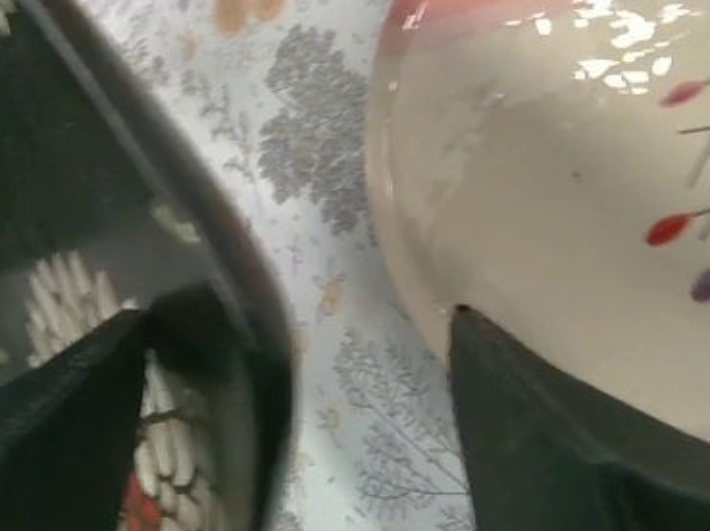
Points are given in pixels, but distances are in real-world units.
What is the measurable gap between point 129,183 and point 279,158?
10.31 inches

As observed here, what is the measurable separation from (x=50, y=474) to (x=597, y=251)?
0.197 metres

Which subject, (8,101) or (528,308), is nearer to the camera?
(8,101)

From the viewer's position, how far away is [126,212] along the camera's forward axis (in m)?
0.134

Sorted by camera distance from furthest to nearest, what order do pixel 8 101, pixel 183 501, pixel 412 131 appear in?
pixel 412 131 → pixel 8 101 → pixel 183 501

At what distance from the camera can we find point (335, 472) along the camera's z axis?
13.94 inches

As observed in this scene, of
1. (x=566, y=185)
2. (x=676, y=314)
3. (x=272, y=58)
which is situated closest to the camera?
(x=676, y=314)

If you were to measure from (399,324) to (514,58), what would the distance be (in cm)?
11.8

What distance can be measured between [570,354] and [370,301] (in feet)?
0.339

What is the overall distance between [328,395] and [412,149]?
125 millimetres

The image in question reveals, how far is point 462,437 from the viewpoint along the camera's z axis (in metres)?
0.143

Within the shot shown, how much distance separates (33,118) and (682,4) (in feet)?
0.592

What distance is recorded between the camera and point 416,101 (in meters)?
0.304

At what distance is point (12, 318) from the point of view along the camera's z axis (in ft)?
0.727

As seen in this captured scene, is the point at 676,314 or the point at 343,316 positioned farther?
the point at 343,316

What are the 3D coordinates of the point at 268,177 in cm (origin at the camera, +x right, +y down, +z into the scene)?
(-4.6, -4.7, 39.7)

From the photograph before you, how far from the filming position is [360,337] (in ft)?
1.116

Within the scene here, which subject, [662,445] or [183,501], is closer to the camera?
[662,445]

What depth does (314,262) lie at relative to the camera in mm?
366

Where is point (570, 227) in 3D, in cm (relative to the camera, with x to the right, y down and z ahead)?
(7.1, -1.3, 25.6)

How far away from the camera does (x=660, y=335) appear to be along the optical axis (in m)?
0.234

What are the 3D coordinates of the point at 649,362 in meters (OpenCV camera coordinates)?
(0.089, 0.029, 0.237)

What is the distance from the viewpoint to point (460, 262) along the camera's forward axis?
11.48 inches
